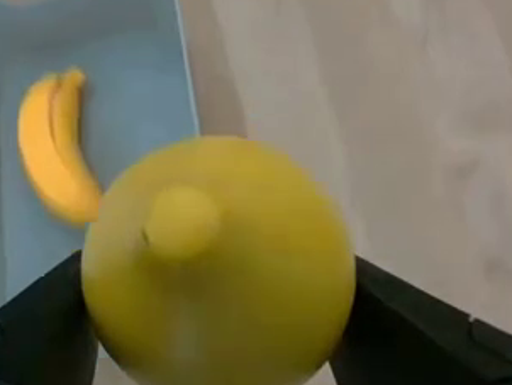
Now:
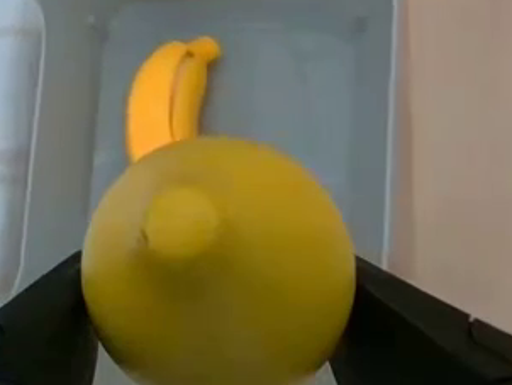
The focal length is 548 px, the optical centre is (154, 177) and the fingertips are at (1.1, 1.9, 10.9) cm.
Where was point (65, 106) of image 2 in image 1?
out of view
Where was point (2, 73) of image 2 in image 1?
out of view
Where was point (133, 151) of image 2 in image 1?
[32, 177]
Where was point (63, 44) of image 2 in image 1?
out of view
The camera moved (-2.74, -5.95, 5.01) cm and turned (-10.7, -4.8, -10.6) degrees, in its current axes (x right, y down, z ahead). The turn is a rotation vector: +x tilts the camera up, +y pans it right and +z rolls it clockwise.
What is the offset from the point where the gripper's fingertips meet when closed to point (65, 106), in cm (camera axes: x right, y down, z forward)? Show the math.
Same point in image 1: out of view, so can't triangulate
Depth by eye ≈ 26.8 cm
Right of the camera = (x - centre x) · depth / focal length = (65 - 154) · 26.8 / 548 = -4.4 cm
Down from the camera = (y - centre y) · depth / focal length = (106 - 177) · 26.8 / 548 = -3.5 cm
Offset = (right, down, depth) - fingertips = (-4.4, -3.5, 26.8) - (1.1, 1.9, 10.9) = (-5.5, -5.4, 15.9) cm
Between the fingers? no
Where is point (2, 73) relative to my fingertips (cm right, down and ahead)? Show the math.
Same point in image 1: out of view, so can't triangulate
Depth by eye ≈ 27.4 cm
Right of the camera = (x - centre x) · depth / focal length = (2 - 154) · 27.4 / 548 = -7.6 cm
Down from the camera = (y - centre y) · depth / focal length = (73 - 177) · 27.4 / 548 = -5.2 cm
Offset = (right, down, depth) - fingertips = (-7.6, -5.2, 27.4) - (1.1, 1.9, 10.9) = (-8.7, -7.1, 16.5) cm
Between the fingers? no
